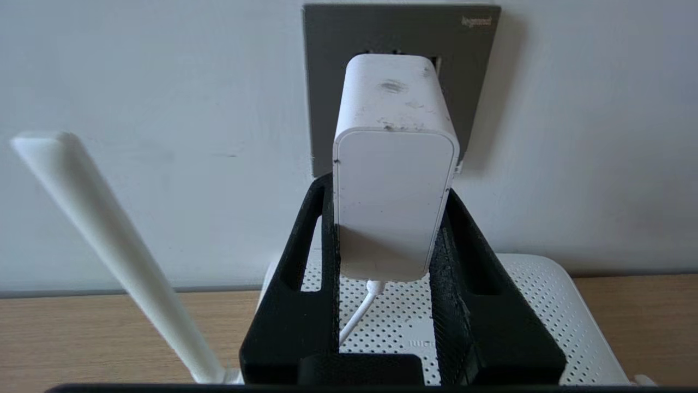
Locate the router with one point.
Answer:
(550,322)

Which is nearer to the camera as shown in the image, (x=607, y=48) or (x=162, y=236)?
(x=607, y=48)

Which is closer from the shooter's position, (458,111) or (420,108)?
(420,108)

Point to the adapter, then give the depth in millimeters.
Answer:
[394, 169], 88 millimeters

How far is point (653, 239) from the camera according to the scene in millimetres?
286

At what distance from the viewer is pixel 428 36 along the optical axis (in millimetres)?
169

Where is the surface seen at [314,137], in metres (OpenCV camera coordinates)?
(-0.018, -0.037, 0.202)

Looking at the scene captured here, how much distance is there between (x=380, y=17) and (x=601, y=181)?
0.657 ft

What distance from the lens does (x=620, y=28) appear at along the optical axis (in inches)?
7.14

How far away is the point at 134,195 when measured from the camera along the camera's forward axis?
238 millimetres

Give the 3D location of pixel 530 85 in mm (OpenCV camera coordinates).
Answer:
(106, -67, 201)

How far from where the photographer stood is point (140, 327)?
265mm

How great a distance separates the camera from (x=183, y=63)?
18.4 cm

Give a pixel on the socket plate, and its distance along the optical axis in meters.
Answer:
(396, 30), 0.167 meters

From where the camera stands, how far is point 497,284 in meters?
0.080

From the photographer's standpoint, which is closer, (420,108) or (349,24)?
(420,108)

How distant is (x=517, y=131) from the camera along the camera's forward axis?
0.726 ft

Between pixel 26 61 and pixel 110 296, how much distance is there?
0.190 metres

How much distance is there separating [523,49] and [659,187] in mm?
167

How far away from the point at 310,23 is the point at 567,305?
23.1 cm
